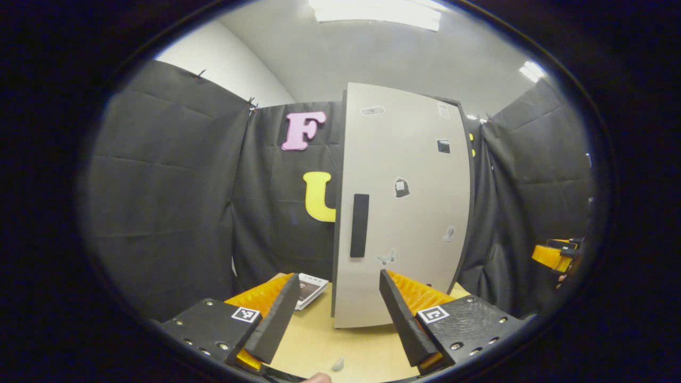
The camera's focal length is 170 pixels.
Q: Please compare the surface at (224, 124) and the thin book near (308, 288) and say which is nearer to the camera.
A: thin book near (308, 288)
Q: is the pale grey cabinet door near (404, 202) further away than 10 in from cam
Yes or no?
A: Yes.
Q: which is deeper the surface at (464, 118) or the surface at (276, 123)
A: surface at (276, 123)
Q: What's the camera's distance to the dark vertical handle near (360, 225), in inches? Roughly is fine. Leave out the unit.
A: 16
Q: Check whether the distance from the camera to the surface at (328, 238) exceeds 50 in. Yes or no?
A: No.
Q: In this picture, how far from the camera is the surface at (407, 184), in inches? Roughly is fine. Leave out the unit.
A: 16
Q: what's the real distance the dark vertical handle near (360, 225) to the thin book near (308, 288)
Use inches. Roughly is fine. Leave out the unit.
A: 22
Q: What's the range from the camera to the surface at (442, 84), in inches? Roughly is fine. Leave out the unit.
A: 65
